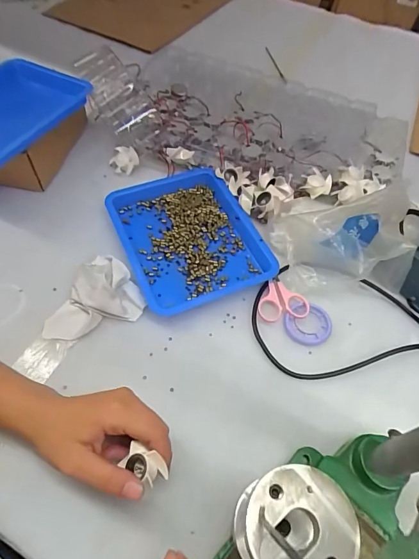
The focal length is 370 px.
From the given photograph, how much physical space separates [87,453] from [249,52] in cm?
93.3

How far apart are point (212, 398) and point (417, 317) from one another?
27.7cm

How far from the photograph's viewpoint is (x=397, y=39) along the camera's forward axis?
0.968 metres

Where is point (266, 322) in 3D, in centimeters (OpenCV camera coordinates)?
(7.0, 5.3, 45.6)

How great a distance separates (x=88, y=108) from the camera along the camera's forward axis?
2.180ft

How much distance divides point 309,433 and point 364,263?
0.709 feet

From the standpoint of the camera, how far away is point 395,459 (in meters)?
0.316

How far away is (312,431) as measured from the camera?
392mm

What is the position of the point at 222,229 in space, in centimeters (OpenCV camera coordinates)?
(1.9, -7.1, 53.2)

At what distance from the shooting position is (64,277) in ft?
1.561

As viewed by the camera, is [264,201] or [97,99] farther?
[97,99]

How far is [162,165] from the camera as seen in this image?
0.602m

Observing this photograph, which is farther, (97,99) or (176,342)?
(97,99)

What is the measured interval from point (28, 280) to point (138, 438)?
0.266 metres

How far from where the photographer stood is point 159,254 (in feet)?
1.656

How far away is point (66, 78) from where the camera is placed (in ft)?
1.882

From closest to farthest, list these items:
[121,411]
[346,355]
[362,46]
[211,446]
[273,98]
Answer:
[121,411]
[211,446]
[346,355]
[273,98]
[362,46]

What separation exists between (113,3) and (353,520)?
1.137 meters

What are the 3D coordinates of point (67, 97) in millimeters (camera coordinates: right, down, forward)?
(-212, -271, 558)

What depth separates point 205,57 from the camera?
76.5 cm

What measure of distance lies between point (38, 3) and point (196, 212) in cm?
79.1

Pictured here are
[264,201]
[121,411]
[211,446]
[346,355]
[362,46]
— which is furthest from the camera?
[362,46]

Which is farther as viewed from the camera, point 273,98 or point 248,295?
point 273,98
